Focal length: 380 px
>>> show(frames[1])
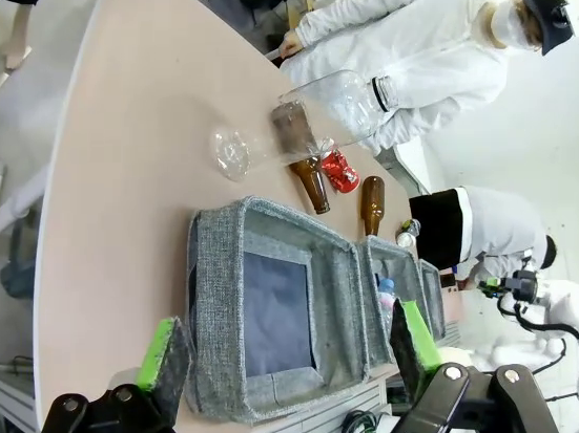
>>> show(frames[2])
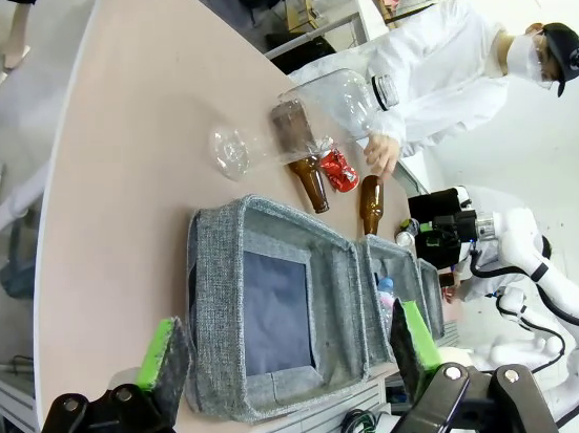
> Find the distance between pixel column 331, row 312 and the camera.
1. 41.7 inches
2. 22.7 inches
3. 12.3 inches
2
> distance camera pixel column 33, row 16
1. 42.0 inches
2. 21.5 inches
1
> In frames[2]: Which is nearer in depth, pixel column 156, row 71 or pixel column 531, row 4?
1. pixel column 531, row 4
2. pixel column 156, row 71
2
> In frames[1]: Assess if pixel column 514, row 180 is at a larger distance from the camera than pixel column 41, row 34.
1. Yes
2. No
1
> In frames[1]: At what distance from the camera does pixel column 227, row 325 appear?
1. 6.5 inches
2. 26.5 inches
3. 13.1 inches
3
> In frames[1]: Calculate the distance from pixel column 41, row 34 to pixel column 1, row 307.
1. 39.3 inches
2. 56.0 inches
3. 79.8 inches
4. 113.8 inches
1
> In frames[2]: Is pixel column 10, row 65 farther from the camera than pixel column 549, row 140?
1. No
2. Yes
1
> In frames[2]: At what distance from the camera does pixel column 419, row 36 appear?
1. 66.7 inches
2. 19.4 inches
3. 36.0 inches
3
